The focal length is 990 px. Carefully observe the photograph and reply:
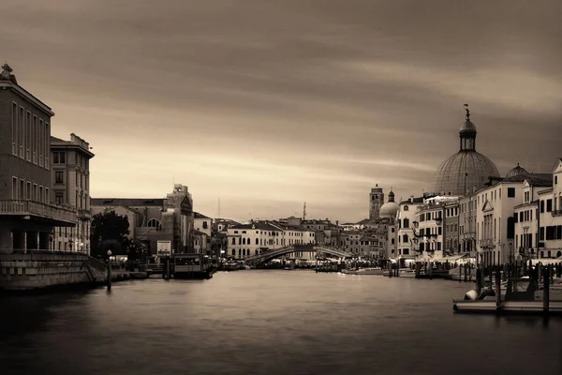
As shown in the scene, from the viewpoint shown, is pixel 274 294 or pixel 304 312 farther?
pixel 274 294

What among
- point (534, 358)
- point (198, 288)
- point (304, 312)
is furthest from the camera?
point (198, 288)

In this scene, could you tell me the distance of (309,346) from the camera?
29641 millimetres

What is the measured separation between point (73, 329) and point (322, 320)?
33.5ft

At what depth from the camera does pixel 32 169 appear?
55938mm

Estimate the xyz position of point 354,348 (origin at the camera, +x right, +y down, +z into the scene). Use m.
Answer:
(2.20, 4.80, 29.47)

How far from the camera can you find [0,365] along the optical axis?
25.1 m

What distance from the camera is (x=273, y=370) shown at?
24797 mm

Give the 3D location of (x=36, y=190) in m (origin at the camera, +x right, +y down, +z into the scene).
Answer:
(-14.05, 0.19, 56.56)

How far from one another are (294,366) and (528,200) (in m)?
56.2

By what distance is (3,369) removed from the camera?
80.0 feet

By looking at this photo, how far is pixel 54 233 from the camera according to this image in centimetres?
7212

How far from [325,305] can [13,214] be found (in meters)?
15.8

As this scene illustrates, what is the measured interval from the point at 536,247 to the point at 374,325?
39882mm

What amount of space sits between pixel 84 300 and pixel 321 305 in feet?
38.1

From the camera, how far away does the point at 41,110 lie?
191 feet

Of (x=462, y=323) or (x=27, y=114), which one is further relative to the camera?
(x=27, y=114)

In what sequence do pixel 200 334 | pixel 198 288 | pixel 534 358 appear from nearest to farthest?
1. pixel 534 358
2. pixel 200 334
3. pixel 198 288

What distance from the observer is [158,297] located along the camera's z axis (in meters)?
53.6

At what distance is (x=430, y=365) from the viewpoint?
25844 millimetres

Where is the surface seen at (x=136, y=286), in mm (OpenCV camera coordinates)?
(-9992, 6823, 68062)

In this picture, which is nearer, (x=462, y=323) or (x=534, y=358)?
(x=534, y=358)

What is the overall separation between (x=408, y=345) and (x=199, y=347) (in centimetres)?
644
